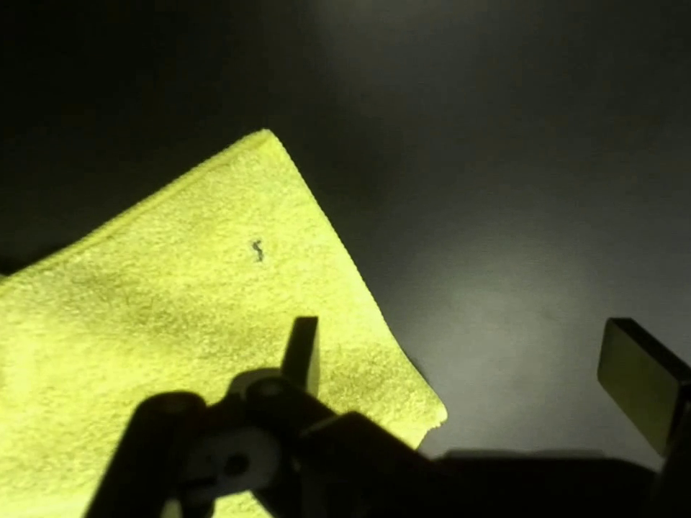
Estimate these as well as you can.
Going straight from the surface at (71, 236) to the surface at (405, 432) covers 18.9 cm.
The camera's distance to the surface at (71, 236) comes out to 24.2 cm.
Taking depth into account, the surface at (605, 142) and the surface at (354, 145) are 12.6 cm apart.
